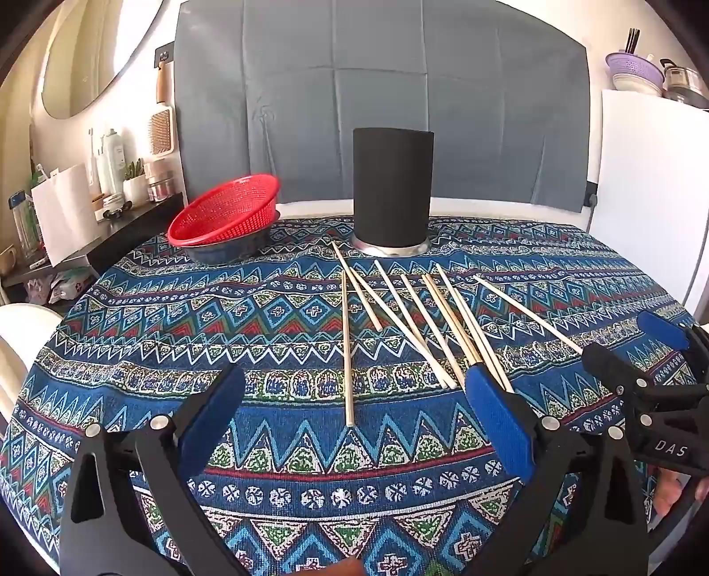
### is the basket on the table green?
no, it's red

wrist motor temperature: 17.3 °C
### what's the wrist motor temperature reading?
the wrist motor is at 17.3 °C.

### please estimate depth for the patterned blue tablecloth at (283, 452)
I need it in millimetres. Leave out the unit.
135

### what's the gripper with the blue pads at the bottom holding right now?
nothing, its jaws are open

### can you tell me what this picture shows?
a table with a patterned blue cloth, scattered wooden sticks, a black cylinder and a red basket, with black grippers with blue pads in the foreground.

